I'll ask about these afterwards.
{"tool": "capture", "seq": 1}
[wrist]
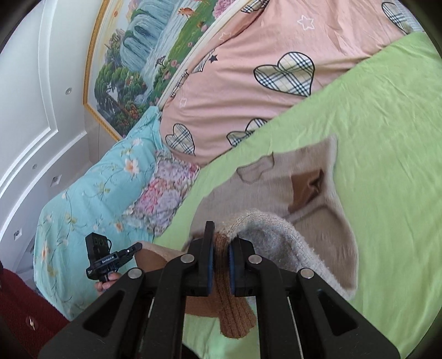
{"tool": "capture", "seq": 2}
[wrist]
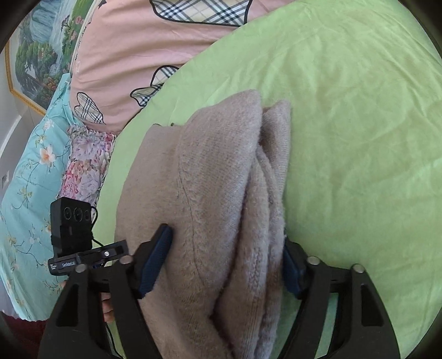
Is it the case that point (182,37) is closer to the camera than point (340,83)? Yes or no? no
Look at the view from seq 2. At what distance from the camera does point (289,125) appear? roughly 12.7cm
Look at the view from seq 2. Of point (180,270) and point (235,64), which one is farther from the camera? point (235,64)
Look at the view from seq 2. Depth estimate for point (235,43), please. roughly 23.0cm
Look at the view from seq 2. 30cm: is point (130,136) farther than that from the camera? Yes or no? yes
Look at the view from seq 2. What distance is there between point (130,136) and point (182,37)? roughly 32.6cm
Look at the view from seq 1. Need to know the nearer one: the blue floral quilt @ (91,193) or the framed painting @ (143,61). the blue floral quilt
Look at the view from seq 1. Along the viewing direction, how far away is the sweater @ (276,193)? roughly 33.8cm
